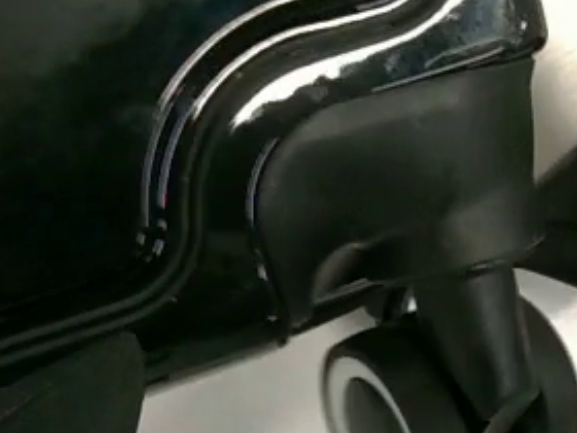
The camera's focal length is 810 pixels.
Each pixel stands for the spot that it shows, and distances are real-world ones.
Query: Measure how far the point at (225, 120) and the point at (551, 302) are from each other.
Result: 27.4 cm.
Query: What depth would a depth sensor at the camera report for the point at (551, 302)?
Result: 37.8 cm.
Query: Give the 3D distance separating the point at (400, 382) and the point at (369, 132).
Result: 8.0 cm.
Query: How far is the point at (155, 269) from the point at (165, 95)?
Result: 3.1 cm.
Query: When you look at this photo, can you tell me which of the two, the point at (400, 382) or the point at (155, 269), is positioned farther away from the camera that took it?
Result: The point at (400, 382).
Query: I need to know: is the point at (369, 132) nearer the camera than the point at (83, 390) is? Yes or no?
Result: No.
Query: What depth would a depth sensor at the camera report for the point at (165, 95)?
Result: 14.9 cm.
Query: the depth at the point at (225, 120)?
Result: 14.9 cm.
